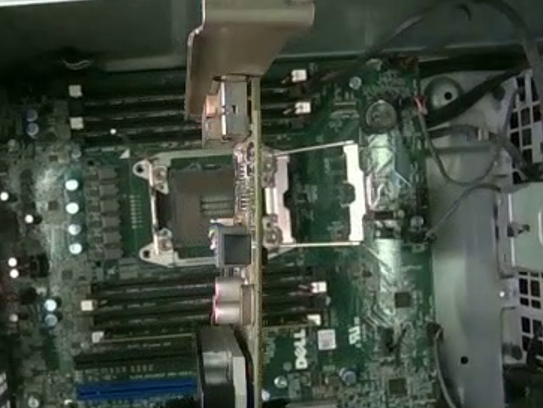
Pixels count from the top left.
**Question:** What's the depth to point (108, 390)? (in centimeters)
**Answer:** 36.8 cm

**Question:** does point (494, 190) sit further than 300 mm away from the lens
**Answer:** yes

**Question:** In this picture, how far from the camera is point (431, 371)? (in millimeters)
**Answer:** 406 mm

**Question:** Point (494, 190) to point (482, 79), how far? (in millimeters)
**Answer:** 79 mm

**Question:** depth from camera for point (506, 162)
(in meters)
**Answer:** 0.426 m

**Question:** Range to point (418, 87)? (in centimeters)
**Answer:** 41.4 cm

